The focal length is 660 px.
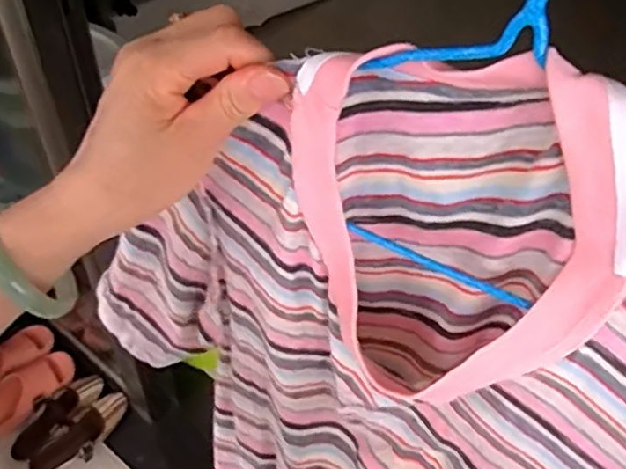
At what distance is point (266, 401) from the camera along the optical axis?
1.550 feet

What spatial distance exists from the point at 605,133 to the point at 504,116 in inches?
2.20

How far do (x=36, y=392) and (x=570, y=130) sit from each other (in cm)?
157.7

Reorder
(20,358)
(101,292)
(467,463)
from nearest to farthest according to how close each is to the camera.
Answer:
(467,463) < (101,292) < (20,358)

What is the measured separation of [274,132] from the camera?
1.077ft

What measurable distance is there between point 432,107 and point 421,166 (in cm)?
3.1

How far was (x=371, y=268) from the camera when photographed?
37.0 centimetres

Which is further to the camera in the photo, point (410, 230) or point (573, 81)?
point (410, 230)

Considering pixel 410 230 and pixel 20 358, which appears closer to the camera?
pixel 410 230

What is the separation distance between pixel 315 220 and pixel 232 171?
55 millimetres

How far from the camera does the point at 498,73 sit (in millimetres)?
240

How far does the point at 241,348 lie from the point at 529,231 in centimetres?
24.0

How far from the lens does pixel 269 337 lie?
412 millimetres

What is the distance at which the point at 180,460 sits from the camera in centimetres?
149.1

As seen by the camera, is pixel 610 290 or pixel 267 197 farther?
pixel 267 197

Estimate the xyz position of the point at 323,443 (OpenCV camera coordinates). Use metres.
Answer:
(0.008, 0.150, 0.468)

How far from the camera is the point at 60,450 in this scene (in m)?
1.486

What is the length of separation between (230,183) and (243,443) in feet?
0.809

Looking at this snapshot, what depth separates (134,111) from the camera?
308mm

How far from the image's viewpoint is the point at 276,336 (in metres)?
0.409

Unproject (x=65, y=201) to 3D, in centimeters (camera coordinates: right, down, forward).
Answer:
(-12.0, -1.6, 33.0)

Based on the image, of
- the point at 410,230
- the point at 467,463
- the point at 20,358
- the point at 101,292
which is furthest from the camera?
the point at 20,358

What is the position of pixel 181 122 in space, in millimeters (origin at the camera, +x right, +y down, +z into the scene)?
(-61, -52, 314)
